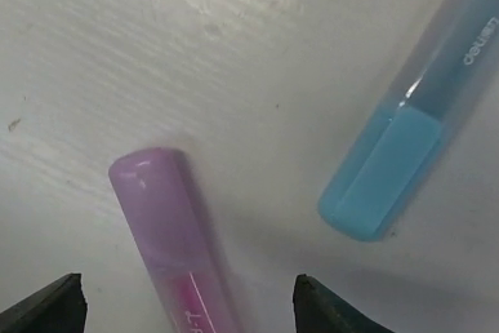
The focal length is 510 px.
In the left-right direction, the blue marker located at (406, 134) is displaced from the claw by 2.6 inches to the right.
Only counting the approach direction, the blue marker located at (406, 134) is forward of the fingertip plane by 1.5 inches.
Right now, the pink marker located at (154, 186) is 1.7 inches from the gripper tips.
